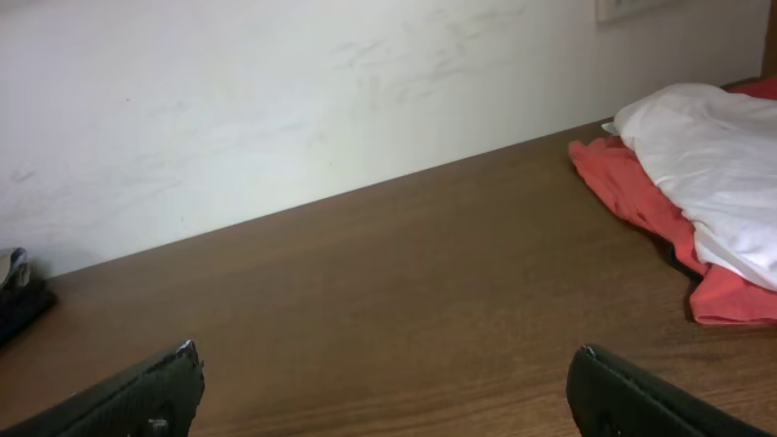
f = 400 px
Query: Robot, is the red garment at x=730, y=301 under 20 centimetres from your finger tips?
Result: no
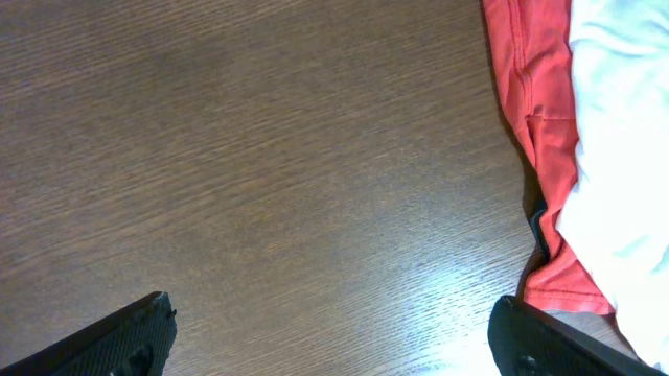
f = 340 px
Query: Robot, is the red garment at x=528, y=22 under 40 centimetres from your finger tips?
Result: yes
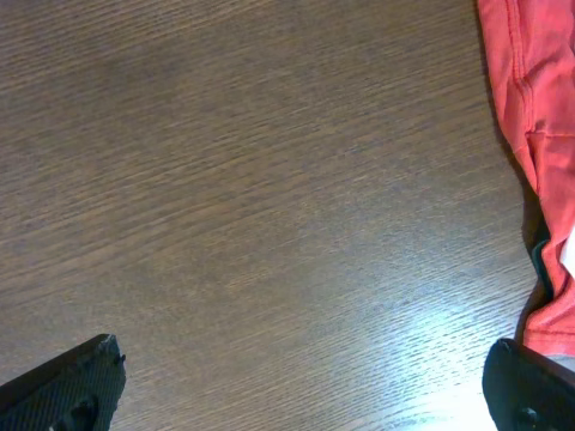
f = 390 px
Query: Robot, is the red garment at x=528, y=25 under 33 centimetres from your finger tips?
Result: yes
